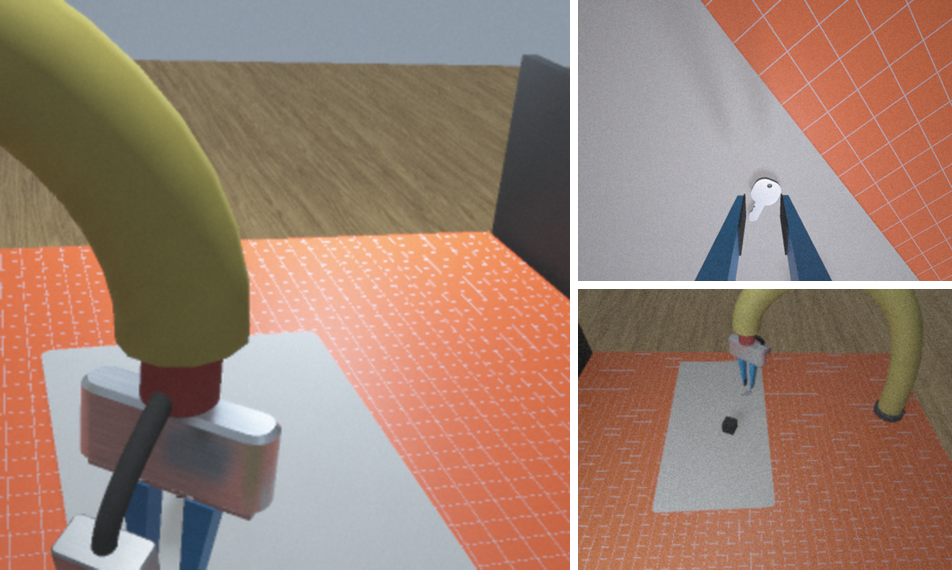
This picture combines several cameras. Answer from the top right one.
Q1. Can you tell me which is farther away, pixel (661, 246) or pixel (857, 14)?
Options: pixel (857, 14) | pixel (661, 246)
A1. pixel (661, 246)

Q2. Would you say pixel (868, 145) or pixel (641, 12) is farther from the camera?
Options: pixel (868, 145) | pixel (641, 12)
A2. pixel (868, 145)

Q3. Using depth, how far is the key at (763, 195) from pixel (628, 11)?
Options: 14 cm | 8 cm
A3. 14 cm

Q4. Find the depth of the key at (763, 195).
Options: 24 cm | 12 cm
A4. 12 cm

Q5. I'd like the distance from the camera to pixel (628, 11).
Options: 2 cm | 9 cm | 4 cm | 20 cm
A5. 9 cm

